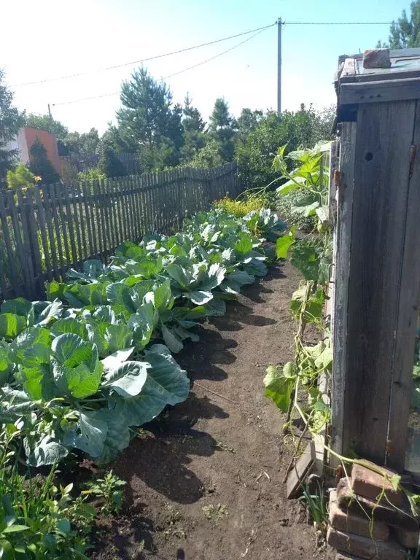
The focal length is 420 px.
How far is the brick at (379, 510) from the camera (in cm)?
178.2
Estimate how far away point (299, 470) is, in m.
2.209
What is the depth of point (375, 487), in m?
1.748
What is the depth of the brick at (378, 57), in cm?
166.9
